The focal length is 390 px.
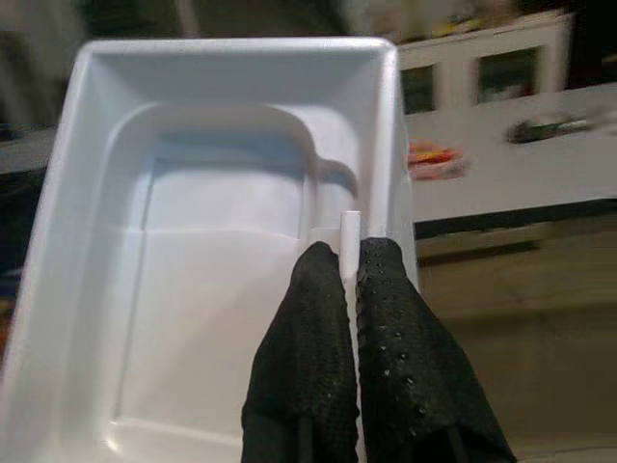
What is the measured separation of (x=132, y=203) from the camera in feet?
0.452

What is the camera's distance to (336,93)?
11.3 centimetres

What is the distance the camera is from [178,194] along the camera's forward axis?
0.447ft

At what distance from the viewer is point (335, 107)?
0.116m

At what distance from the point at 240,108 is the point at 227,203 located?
0.103ft

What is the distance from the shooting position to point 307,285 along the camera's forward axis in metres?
0.073

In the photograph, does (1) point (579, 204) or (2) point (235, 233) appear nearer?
(2) point (235, 233)

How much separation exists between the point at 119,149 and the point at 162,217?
27mm

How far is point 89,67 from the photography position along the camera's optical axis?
0.120m

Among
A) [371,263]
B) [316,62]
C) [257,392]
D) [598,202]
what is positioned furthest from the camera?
[598,202]

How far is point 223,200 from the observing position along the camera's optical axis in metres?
0.134

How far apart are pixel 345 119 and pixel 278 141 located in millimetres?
25

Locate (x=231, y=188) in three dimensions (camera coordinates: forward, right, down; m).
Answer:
(0.133, -0.027, -0.015)

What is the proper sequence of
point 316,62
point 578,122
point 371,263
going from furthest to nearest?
point 578,122 → point 316,62 → point 371,263

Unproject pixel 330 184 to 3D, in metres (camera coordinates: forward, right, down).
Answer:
(0.116, 0.006, -0.014)

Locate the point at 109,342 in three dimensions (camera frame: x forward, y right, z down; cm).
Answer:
(12.8, -6.6, 3.7)

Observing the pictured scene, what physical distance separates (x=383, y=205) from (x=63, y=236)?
0.317 feet

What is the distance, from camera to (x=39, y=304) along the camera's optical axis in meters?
0.113

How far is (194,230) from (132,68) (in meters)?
0.054

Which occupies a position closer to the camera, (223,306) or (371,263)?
(371,263)

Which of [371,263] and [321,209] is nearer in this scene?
[371,263]

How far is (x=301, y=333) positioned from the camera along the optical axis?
63mm

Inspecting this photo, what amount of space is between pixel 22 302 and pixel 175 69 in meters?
0.081
